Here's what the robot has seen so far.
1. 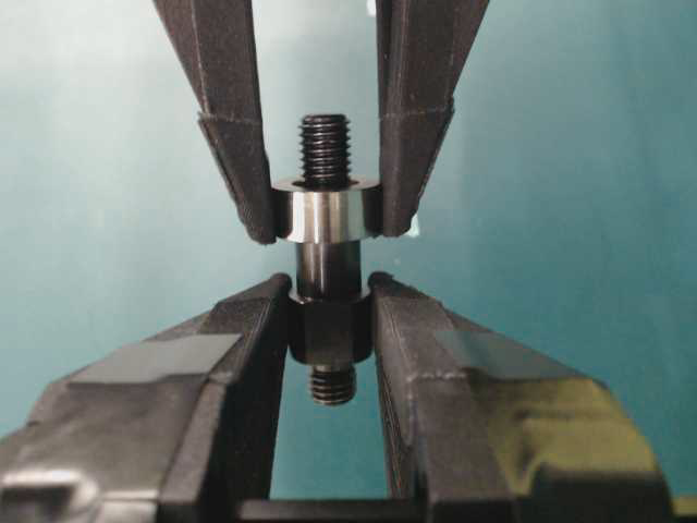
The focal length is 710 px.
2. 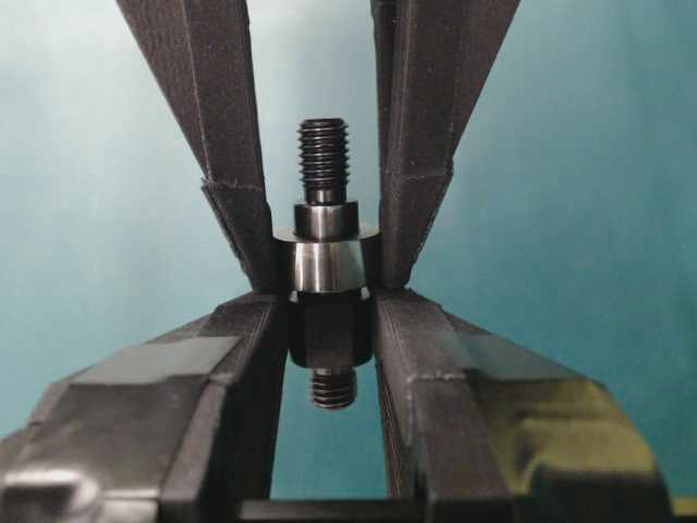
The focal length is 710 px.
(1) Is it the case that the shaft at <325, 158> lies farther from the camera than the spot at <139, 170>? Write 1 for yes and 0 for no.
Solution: 0
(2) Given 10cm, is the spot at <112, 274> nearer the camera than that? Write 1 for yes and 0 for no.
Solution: 0
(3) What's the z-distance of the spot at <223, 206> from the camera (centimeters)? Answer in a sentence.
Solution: Relative to the camera, the spot at <223, 206> sits at a depth of 10.7cm.
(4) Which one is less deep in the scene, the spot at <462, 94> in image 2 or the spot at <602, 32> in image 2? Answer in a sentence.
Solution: Between the spot at <462, 94> in image 2 and the spot at <602, 32> in image 2, the one that comes first in depth is the spot at <462, 94> in image 2.
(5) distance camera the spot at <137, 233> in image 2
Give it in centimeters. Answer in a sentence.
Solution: The spot at <137, 233> in image 2 is at a depth of 21.1cm.
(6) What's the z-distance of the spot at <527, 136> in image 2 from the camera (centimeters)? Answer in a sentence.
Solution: The distance from the camera to the spot at <527, 136> in image 2 comes out to 21.1cm.
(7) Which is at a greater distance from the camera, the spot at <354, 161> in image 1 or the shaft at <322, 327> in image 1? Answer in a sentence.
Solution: Ranking the spot at <354, 161> in image 1 and the shaft at <322, 327> in image 1 by depth, the farther comes out as the spot at <354, 161> in image 1.
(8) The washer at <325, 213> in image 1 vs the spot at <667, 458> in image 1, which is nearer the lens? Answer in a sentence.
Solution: Checking the washer at <325, 213> in image 1 against the spot at <667, 458> in image 1, the one with less depth is the washer at <325, 213> in image 1.
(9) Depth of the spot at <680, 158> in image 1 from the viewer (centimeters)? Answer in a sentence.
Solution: From the look of it, the spot at <680, 158> in image 1 is 20.4cm from the camera.
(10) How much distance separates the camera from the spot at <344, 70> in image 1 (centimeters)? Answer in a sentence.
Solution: The image puts the spot at <344, 70> in image 1 at a depth of 22.4cm.
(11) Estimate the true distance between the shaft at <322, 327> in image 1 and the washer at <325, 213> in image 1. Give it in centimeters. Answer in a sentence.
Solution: From the shaft at <322, 327> in image 1 to the washer at <325, 213> in image 1 it is 2.6cm.
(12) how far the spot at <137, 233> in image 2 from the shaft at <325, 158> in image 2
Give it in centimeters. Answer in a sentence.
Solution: The real-world distance between the spot at <137, 233> in image 2 and the shaft at <325, 158> in image 2 is approximately 9.6cm.
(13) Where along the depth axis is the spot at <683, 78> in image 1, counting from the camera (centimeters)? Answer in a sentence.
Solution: Seen from the camera, the spot at <683, 78> in image 1 lies at a depth of 21.2cm.
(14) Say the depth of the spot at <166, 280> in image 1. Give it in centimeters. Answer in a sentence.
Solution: The distance from the camera to the spot at <166, 280> in image 1 is 20.5cm.
